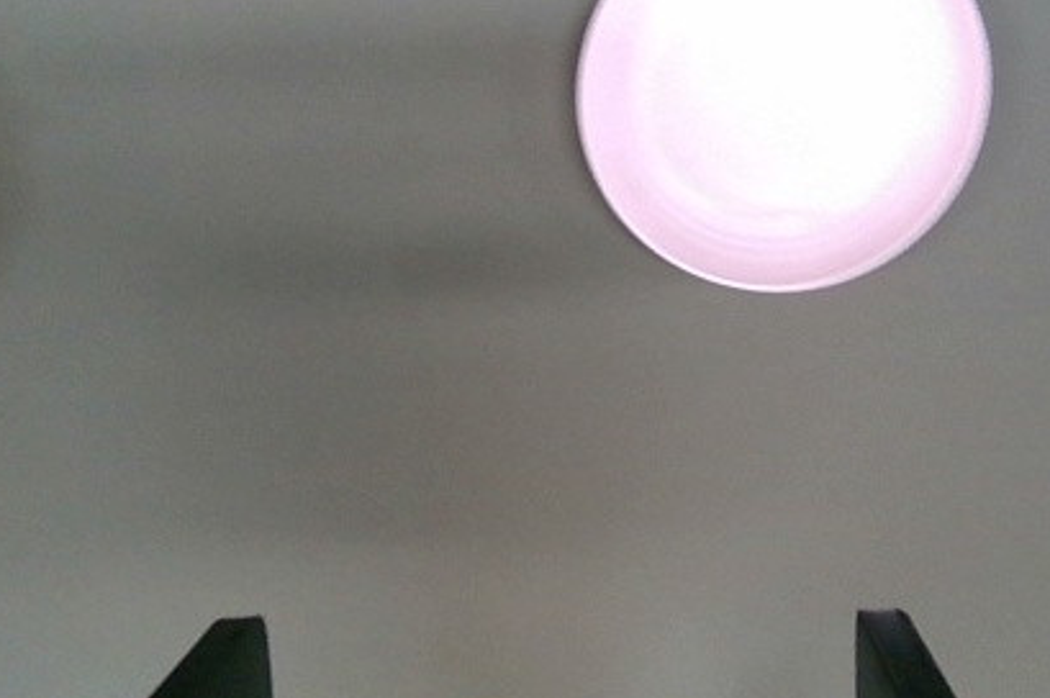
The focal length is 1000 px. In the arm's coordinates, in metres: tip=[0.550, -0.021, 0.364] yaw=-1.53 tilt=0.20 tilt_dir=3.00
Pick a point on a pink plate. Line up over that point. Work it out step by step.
Pink plate: pixel (786, 57)
Going straight down, the gripper lands at: (625, 173)
Offset right in the image ≈ 0.080 m
Offset up in the image ≈ 0.056 m
Image right, in the arm's axes = (cos(yaw), sin(yaw)) = (cos(-1.53), sin(-1.53)) = (0.041, -0.999)
Image up, in the arm's axes = (-sin(yaw), cos(yaw)) = (0.999, 0.041)
Move = offset right · image right + offset up · image up = 0.080 · (0.041, -0.999) + 0.056 · (0.999, 0.041) = (0.059, -0.078) m
Goal = tip + move = (0.550, -0.021) + (0.059, -0.078) = (0.609, -0.099) m
Length of the move = √(0.059² + (-0.078)²) = 0.098 m
Lined up before moving (within 0.02 m)? 0.098 ≥ 0.02, so no
